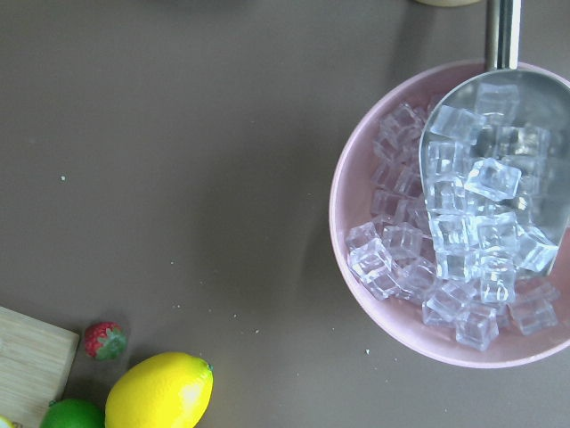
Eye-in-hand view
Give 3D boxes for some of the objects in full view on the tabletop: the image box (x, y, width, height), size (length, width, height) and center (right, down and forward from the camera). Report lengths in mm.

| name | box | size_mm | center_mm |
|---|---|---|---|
| red strawberry | [85, 322, 42, 38] | [32, 27, 30] | [-153, 108, 360] |

